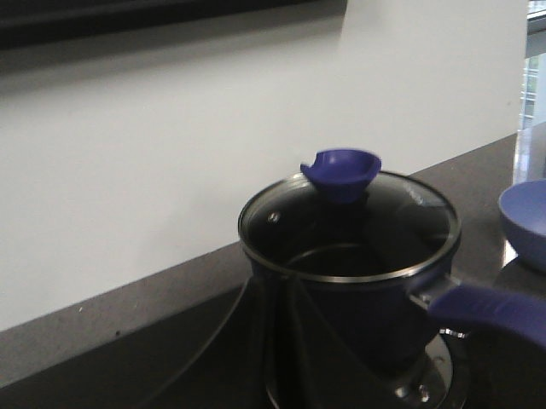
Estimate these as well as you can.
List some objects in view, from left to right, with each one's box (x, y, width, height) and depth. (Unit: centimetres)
- dark blue cooking pot: [239, 150, 307, 221], 33.9 cm
- blue bowl: [300, 149, 81, 55], 32.7 cm
- blue bowl: [498, 179, 48, 93], 47.9 cm

